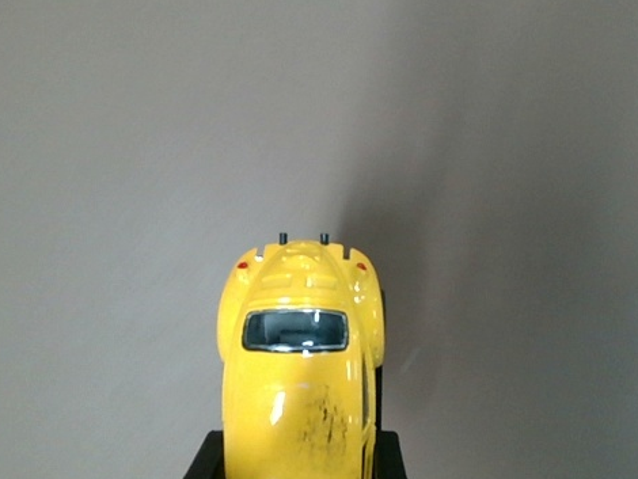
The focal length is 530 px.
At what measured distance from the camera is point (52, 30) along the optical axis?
25.9cm

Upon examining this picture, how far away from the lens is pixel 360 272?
0.500 ft

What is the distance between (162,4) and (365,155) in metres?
0.120

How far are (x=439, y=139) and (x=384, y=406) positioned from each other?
134 millimetres

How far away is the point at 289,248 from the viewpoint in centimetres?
15.0

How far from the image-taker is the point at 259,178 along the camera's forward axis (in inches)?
10.20

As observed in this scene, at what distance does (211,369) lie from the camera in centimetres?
25.7

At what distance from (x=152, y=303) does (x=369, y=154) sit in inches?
5.05

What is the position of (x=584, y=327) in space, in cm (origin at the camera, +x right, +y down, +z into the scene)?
(13.0, 4.3, 25.1)

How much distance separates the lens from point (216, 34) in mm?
257

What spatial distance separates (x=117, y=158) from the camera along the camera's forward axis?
10.08 inches

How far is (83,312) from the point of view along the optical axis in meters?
0.256

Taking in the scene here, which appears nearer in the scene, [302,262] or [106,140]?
[302,262]

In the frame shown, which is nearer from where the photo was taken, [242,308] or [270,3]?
[242,308]

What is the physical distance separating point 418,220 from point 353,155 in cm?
4.5

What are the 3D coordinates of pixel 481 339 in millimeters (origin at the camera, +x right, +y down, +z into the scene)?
(79, 49, 251)

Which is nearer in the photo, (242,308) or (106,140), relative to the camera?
(242,308)

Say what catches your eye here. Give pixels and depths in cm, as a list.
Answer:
- yellow beetle car [299,405]: 13.1 cm
